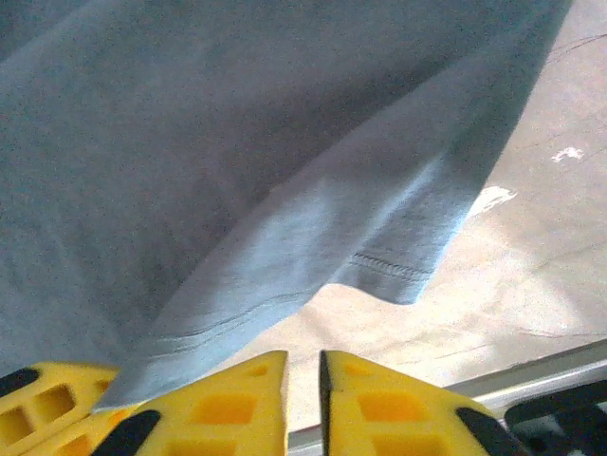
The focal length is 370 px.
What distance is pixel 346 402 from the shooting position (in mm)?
66

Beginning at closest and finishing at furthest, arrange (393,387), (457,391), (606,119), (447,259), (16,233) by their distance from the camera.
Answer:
(393,387)
(606,119)
(447,259)
(457,391)
(16,233)

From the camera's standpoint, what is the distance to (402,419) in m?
0.072

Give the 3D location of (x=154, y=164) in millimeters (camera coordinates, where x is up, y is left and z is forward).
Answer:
(30, 68, 175)

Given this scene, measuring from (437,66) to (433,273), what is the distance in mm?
82

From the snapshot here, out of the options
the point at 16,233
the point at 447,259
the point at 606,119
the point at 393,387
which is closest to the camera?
the point at 393,387

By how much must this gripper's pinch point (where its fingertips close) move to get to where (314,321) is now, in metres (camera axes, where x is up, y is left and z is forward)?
(-0.012, -0.006, 0.099)

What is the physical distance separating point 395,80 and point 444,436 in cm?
12.1

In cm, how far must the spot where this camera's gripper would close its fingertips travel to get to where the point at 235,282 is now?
4.5

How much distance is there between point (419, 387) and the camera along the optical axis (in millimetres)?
71

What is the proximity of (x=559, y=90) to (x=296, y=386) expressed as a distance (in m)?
0.187

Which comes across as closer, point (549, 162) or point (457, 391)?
point (549, 162)

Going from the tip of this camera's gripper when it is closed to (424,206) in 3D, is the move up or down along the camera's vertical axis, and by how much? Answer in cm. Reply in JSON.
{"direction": "up", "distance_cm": 4.3}

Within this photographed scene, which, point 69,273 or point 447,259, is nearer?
point 447,259

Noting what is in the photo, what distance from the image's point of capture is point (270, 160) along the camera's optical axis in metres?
0.161

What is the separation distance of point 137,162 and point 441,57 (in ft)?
0.454

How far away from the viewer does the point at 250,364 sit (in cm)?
8.3

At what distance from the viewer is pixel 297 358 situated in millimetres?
204

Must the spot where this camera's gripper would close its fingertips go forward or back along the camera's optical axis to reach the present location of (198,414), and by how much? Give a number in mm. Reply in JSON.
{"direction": "back", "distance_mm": 25}

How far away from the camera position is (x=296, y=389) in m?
0.215

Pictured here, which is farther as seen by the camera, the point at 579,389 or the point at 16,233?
the point at 16,233

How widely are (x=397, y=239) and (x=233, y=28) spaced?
10.5 centimetres

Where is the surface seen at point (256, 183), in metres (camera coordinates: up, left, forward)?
(0.020, 0.019, 0.167)

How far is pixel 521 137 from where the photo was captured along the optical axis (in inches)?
5.41

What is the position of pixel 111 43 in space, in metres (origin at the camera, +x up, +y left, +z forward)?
(0.079, 0.080, 0.157)

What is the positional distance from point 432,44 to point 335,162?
58 mm

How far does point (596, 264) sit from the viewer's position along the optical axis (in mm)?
150
